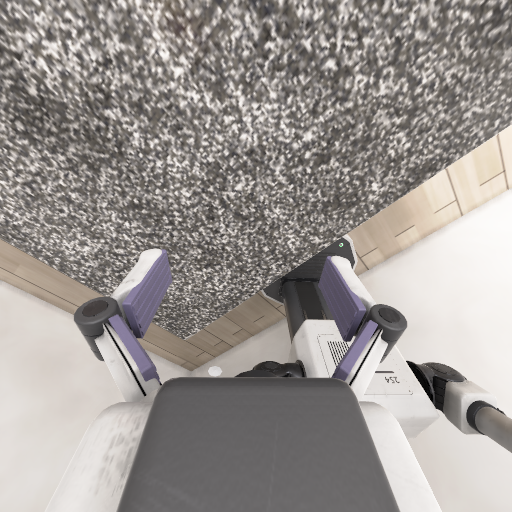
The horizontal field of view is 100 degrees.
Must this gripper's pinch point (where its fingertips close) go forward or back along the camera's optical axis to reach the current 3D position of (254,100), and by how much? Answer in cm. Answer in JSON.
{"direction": "forward", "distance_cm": 11.7}

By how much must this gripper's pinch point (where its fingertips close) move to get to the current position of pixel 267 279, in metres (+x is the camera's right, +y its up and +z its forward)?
(0.027, -0.037, 0.272)

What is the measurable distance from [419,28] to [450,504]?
49.16 inches

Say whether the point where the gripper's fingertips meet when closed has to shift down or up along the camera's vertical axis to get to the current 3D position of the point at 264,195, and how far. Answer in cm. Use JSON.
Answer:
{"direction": "up", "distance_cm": 9.8}

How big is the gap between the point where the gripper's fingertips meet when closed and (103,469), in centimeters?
10.5

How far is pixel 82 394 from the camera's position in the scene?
1.436 metres

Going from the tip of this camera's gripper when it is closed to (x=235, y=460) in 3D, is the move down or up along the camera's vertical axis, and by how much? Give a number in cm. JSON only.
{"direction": "down", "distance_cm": 1.7}

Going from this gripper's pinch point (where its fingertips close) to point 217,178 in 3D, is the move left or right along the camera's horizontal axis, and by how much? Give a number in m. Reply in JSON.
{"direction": "left", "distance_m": 0.049}

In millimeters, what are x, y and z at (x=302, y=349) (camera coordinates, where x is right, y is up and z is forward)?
(138, -278, 635)

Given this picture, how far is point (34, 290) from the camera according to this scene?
1.509 meters

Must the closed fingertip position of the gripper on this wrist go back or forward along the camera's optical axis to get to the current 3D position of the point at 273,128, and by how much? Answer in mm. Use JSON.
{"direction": "forward", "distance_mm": 134}

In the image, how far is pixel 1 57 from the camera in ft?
0.744

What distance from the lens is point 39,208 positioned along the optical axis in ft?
1.045

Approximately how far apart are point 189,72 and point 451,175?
4.806 feet

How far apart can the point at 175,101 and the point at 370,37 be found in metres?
0.224

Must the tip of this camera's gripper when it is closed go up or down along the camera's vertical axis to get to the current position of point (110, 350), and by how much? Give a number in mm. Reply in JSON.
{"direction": "down", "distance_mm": 27}

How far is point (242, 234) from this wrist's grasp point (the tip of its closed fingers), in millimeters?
221

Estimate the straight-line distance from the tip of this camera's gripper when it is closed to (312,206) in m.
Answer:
0.230

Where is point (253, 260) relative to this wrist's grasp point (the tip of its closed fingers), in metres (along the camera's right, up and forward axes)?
(0.001, 0.000, 0.246)

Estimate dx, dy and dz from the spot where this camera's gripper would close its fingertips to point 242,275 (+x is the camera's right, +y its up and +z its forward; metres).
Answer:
(-0.020, -0.029, 0.265)
